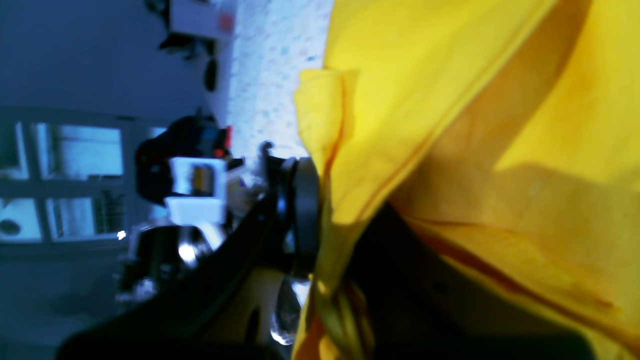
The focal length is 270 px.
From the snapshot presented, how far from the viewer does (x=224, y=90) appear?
61.2 centimetres

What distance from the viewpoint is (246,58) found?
487mm
